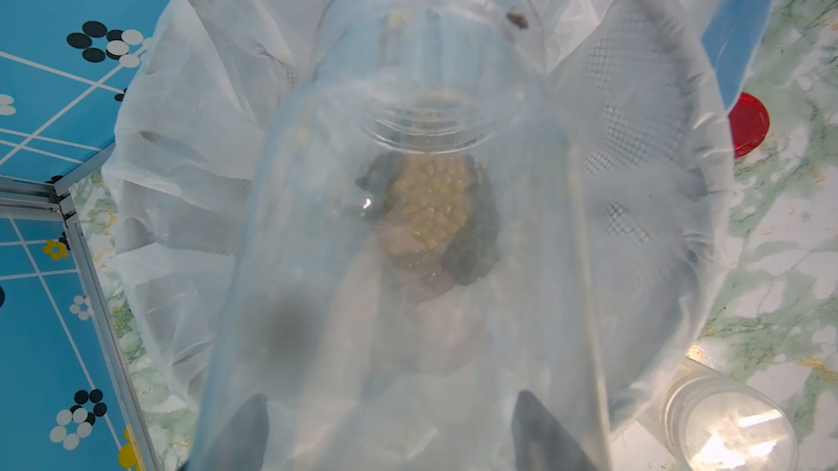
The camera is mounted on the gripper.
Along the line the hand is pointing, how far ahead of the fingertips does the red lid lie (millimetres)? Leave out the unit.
224
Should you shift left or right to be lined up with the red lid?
right
